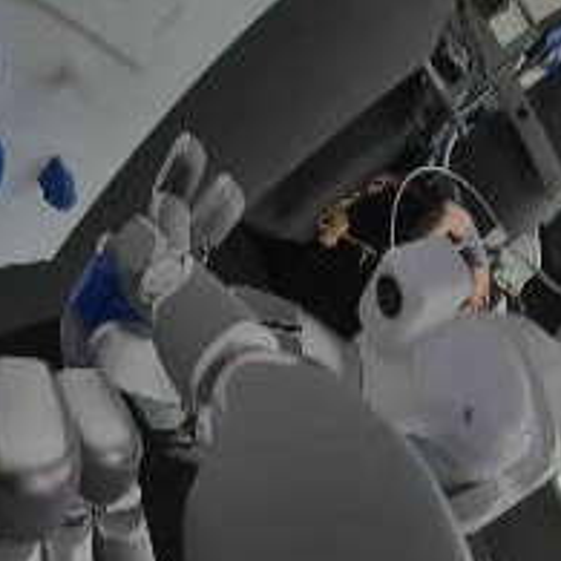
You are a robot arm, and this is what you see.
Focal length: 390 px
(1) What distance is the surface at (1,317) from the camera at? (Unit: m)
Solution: Depth: 0.317 metres.
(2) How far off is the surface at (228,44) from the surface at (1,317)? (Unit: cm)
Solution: Close to 29.1 centimetres.
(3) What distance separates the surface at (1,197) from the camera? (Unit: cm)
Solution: Roughly 19.2 centimetres from the viewpoint.
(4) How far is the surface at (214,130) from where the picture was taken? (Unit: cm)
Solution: Maybe 35.9 centimetres.
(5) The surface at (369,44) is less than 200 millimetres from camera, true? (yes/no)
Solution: No.
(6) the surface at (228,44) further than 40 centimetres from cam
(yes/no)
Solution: No.
